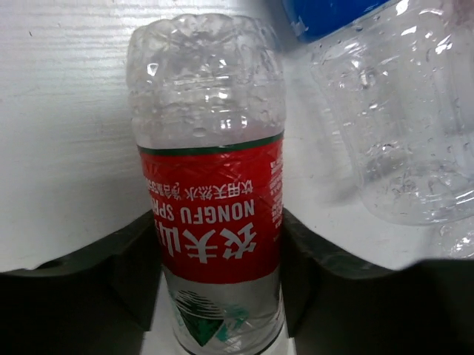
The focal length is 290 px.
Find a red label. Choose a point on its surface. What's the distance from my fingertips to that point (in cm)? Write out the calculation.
Where the fingertips would meet: pixel (220, 213), depth ≈ 14.9 cm
Red label: pixel (216, 195), depth ≈ 9.5 cm
Forward = object depth − fingertip depth = 9.5 − 14.9 = -5.4 cm
Right of the fingertips ≈ 0.1 cm
Down from the fingertips ≈ -1.2 cm
Distance = √(forward² + right² + down²) = √((-5.4)² + 0.1² + (-1.2)²) = 5.5 cm
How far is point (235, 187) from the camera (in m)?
0.096
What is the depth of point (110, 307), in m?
0.078
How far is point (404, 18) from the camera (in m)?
0.159
